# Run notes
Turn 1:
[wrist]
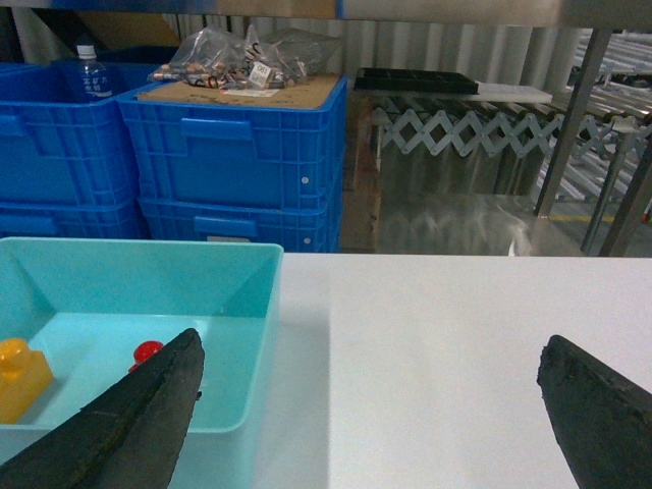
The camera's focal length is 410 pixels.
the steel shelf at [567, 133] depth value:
123.9 centimeters
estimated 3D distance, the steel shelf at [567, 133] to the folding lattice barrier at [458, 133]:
36.5 centimeters
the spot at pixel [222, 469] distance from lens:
27.4 centimeters
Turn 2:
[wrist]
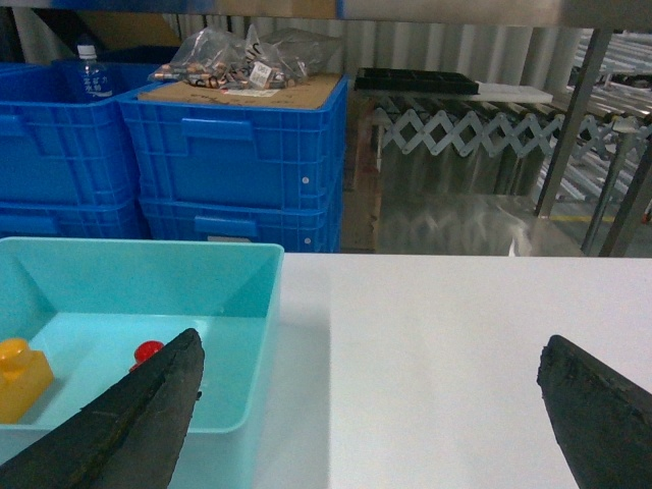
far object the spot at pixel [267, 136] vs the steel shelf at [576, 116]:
the steel shelf at [576, 116]
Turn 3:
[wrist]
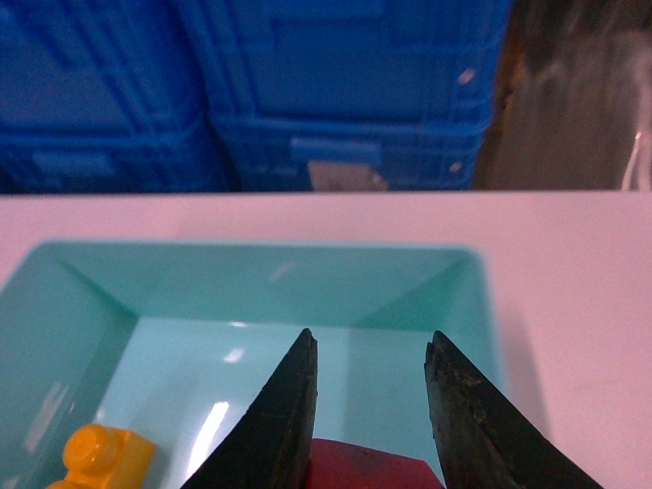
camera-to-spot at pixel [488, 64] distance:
37.3 centimeters
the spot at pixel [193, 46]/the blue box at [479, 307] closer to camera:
the blue box at [479, 307]
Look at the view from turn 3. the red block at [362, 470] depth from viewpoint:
7.7 centimeters
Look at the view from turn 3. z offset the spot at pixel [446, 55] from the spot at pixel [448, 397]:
28.0 centimeters
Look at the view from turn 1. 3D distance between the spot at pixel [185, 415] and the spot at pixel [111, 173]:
63.5 centimeters
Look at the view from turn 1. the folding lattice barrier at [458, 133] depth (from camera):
148.8 centimeters
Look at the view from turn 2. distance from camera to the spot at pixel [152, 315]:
48.8 centimeters
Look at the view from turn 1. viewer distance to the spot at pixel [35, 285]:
47.0 centimeters
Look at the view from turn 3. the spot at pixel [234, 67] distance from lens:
41.8 centimeters
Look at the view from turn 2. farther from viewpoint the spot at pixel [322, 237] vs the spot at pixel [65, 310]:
the spot at pixel [322, 237]
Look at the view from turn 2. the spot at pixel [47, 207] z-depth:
64.1 centimeters
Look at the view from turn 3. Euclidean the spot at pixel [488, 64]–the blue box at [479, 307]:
25.4 centimeters
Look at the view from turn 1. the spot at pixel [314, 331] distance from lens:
47.9 centimeters
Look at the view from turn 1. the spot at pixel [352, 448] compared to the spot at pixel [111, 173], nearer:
the spot at pixel [352, 448]
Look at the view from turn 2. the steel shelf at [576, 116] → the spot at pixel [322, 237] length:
98.4 centimeters
